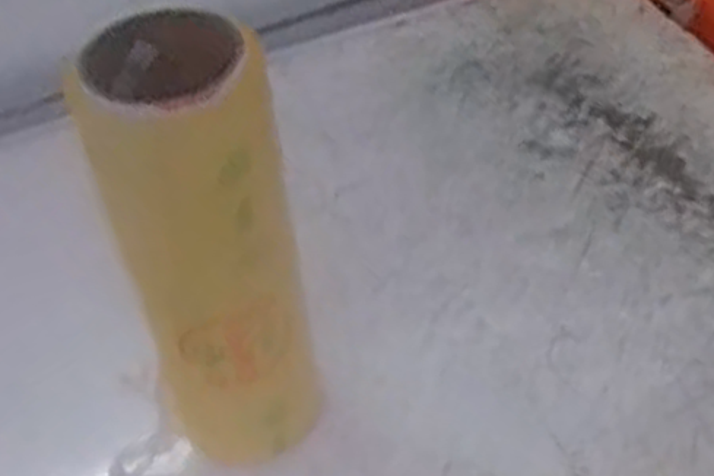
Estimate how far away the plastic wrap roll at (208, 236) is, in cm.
63.8
